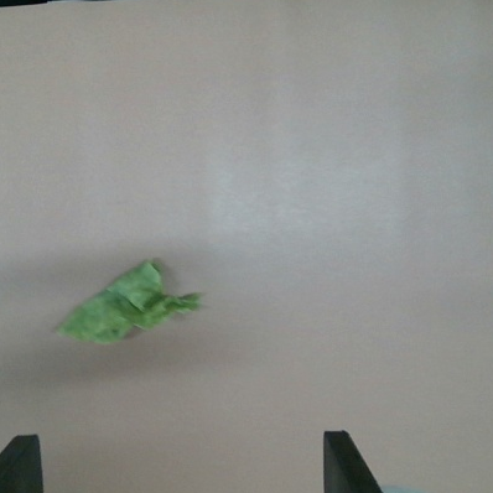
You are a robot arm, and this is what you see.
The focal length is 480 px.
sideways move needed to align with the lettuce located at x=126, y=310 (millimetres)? 77 millimetres left
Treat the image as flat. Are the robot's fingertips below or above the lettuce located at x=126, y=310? below
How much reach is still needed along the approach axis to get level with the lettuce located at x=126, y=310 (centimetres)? 32.6 centimetres
